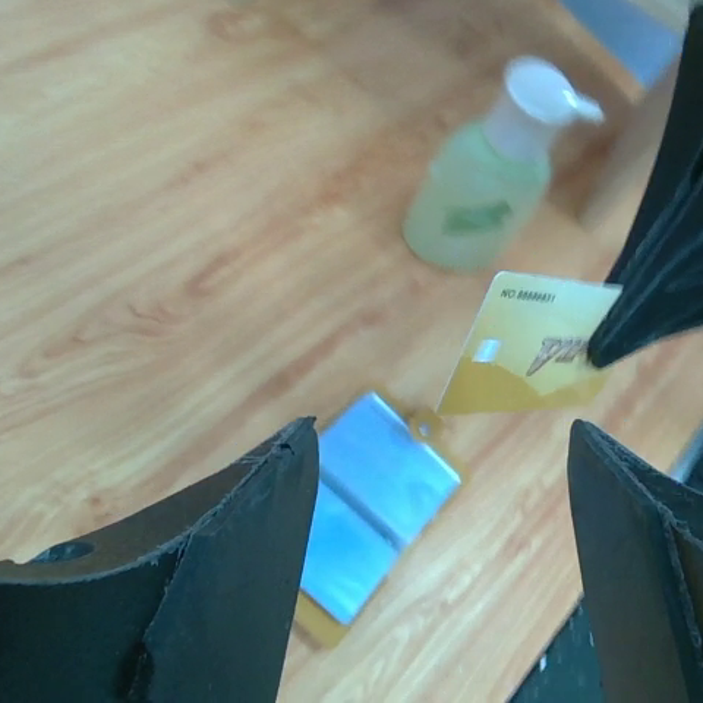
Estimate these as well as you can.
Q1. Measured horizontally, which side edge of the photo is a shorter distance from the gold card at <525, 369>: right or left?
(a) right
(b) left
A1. (a)

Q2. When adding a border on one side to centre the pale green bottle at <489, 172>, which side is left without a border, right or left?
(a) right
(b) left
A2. (b)

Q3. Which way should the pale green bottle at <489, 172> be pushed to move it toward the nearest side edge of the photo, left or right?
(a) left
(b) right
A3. (b)

